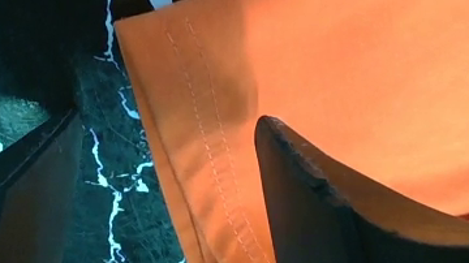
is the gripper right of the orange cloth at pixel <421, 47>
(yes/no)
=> no
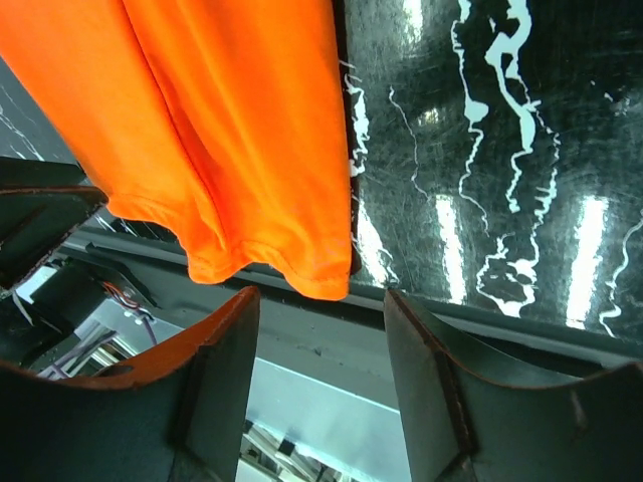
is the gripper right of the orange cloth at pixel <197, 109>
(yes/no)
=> yes
